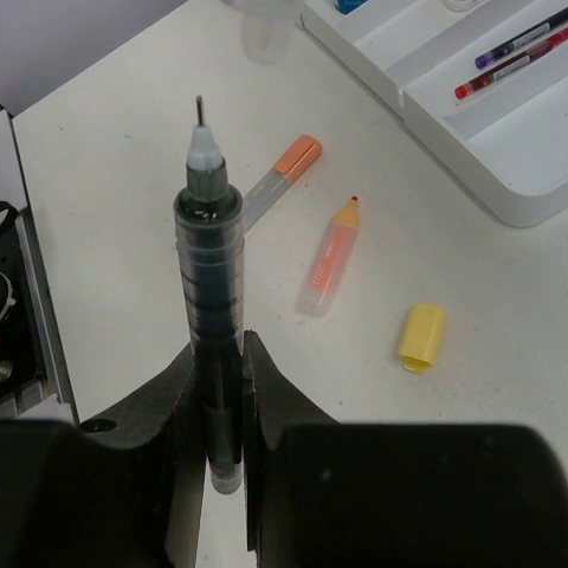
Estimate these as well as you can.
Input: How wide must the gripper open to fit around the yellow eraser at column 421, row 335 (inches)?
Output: 1.0 inches
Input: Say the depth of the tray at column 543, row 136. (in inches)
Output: 13.6 inches
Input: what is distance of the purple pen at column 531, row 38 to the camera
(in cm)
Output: 37.2 centimetres
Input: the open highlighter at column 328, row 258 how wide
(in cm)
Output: 2.4 centimetres
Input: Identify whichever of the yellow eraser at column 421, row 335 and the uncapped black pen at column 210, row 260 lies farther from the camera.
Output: the yellow eraser
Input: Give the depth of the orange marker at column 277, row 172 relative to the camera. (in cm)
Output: 40.3 centimetres
